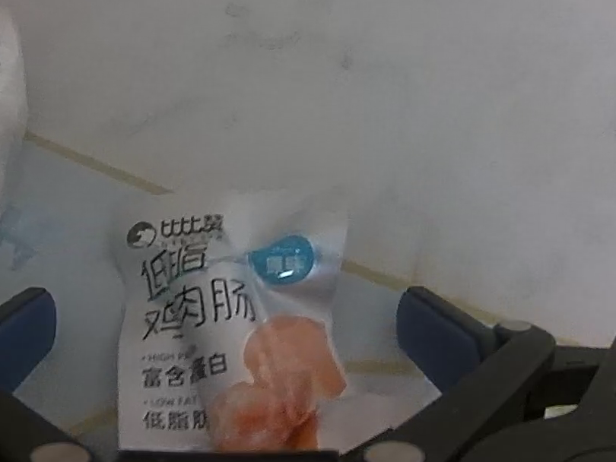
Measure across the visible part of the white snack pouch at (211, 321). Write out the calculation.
True size: about 5.6 cm
Edge pixels: (123, 321), (330, 321)
Size in the image = 330 - 123 = 207 px
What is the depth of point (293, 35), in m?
0.241
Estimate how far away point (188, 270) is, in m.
0.152
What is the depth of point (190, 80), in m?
0.223
